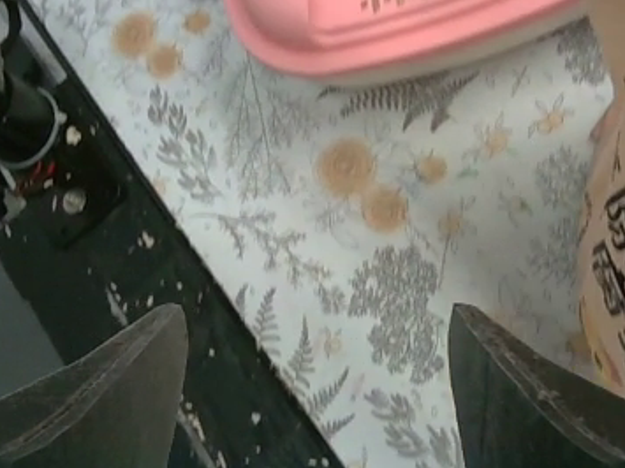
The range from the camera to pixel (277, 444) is 42.8 centimetres.
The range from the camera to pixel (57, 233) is 51.5 centimetres.
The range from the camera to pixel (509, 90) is 43.3 centimetres.
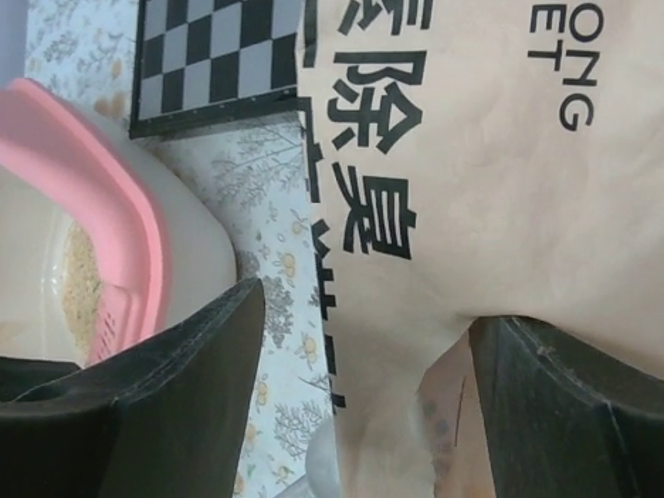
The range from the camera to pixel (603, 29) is 9.5 centimetres.
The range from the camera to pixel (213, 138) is 45.5 centimetres.
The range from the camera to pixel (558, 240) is 10.4 centimetres.
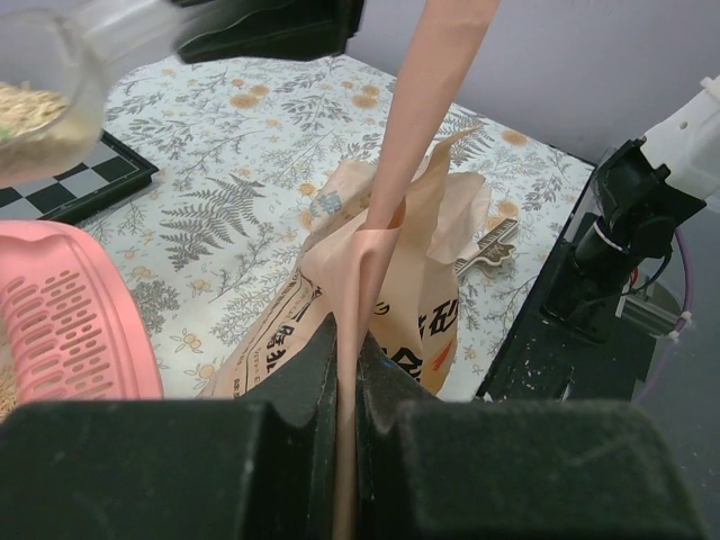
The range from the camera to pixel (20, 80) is 16.4 centimetres.
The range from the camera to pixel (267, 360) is 15.4 centimetres.
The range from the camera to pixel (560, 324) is 45.2 centimetres.
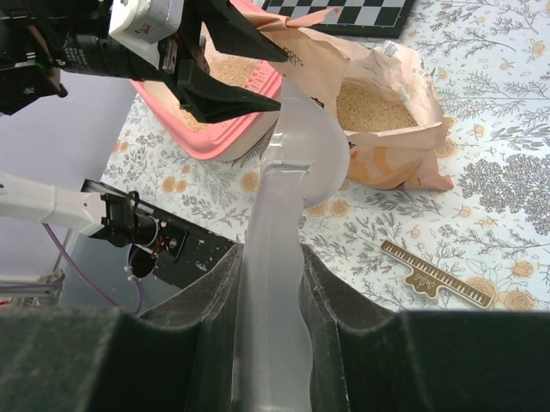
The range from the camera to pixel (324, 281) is 10.1 centimetres.
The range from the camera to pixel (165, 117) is 61.4 centimetres.
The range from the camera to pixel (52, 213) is 52.2 centimetres.
